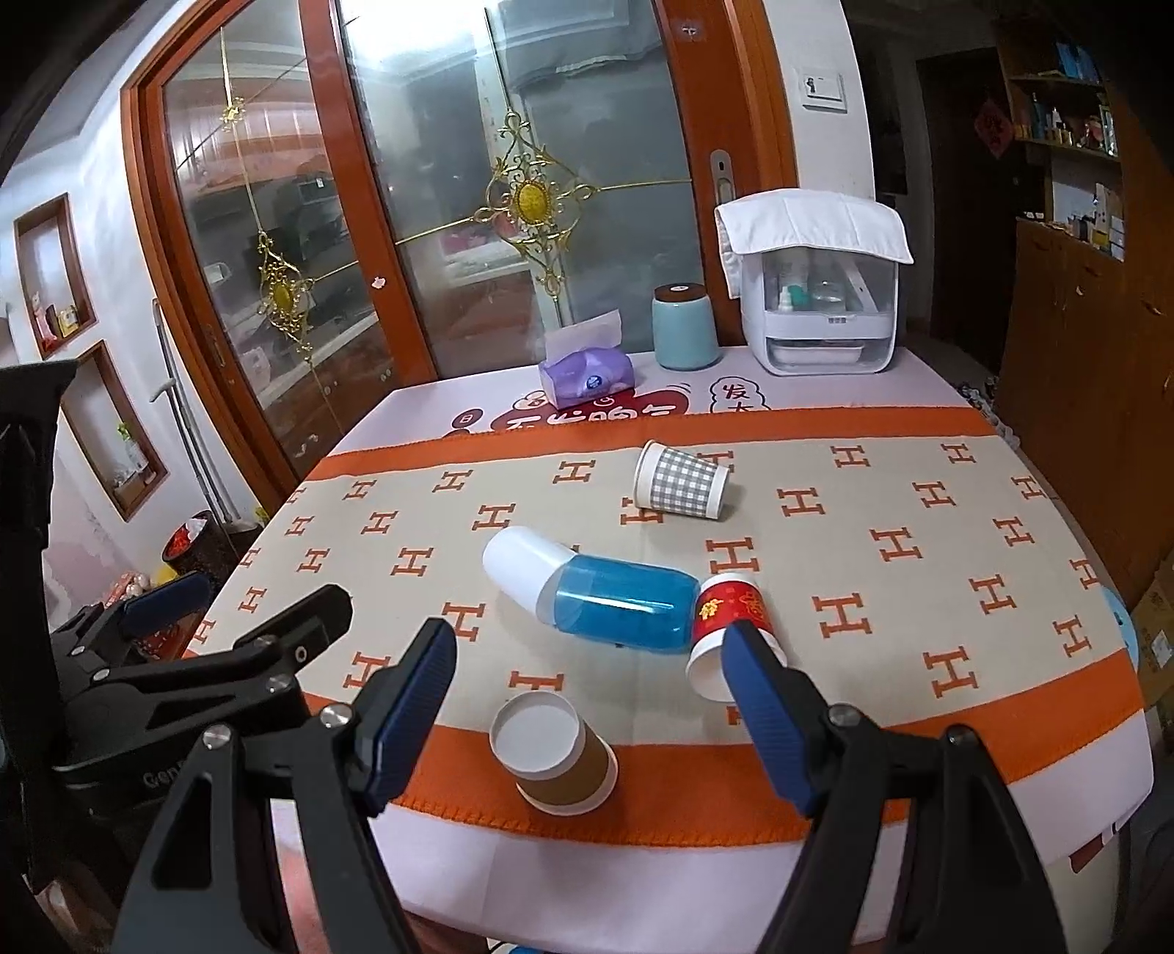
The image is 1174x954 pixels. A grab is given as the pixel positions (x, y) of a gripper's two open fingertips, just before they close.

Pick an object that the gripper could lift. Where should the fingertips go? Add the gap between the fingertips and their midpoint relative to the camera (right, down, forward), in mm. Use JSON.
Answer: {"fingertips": [[503, 790], [603, 717]], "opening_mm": 78, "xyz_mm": [-21, 151, 242]}

